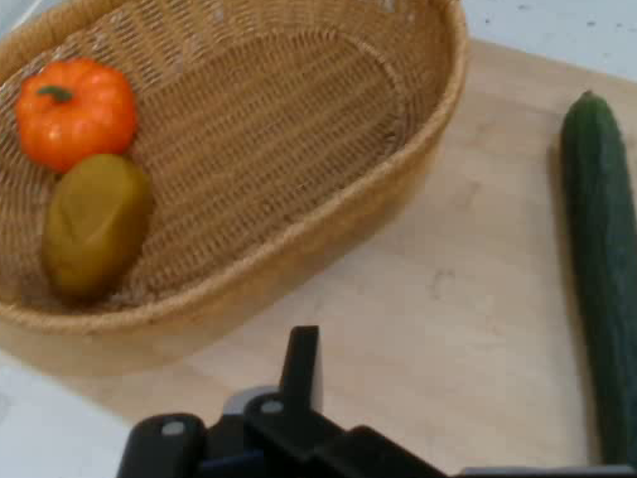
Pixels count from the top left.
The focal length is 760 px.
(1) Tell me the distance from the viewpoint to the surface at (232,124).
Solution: From the viewpoint of this photo, the surface at (232,124) is 21.5 in away.
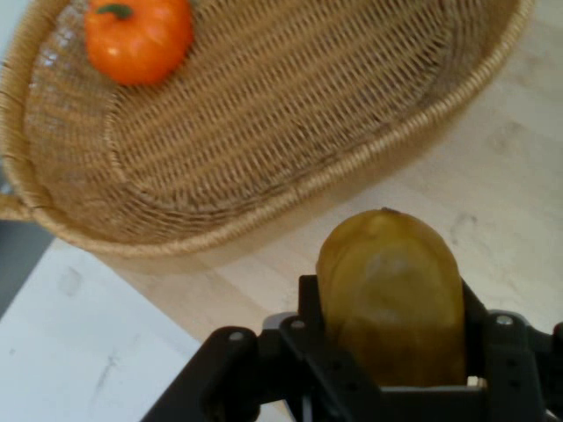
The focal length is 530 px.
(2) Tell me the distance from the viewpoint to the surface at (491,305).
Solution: From the viewpoint of this photo, the surface at (491,305) is 12.3 in away.
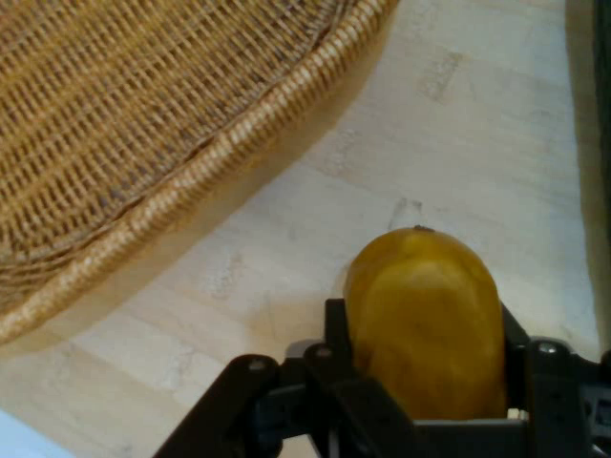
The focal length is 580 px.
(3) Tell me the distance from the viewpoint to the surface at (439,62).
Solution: From the viewpoint of this photo, the surface at (439,62) is 10.2 in away.
